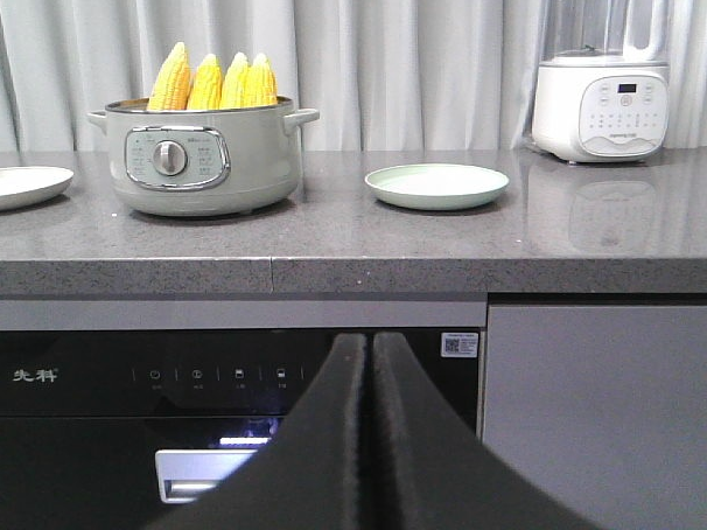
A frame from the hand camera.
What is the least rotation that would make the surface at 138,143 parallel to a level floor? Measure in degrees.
79

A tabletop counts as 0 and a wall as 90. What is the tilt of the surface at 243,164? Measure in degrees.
86

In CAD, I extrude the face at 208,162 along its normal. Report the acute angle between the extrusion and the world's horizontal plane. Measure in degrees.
5

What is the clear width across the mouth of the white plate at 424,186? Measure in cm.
18.0

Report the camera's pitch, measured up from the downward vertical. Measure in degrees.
69

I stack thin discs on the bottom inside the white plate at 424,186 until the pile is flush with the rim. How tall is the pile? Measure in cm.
2.3

